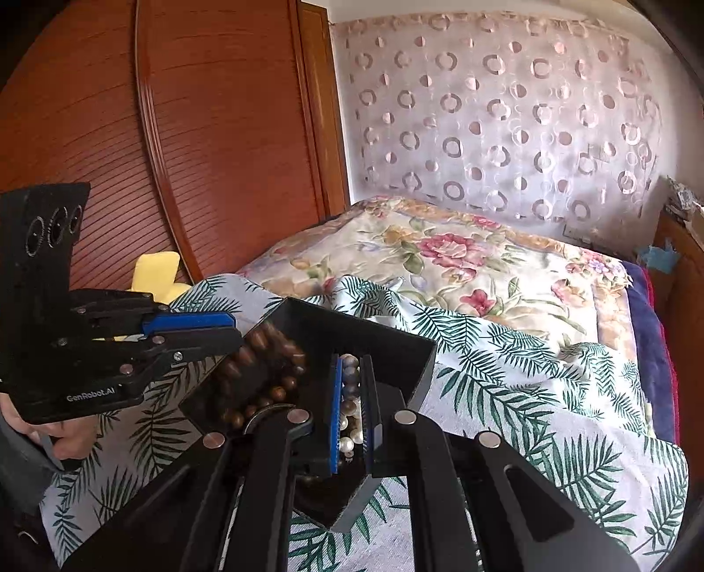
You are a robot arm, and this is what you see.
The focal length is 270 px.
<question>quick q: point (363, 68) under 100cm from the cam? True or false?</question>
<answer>false</answer>
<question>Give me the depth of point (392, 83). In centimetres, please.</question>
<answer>148.0cm</answer>
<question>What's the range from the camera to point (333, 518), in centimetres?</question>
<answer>9.1cm</answer>
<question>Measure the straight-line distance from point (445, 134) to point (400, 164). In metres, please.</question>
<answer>0.434m</answer>
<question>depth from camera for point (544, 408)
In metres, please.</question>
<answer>0.161m</answer>
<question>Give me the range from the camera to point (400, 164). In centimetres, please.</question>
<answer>185.6cm</answer>
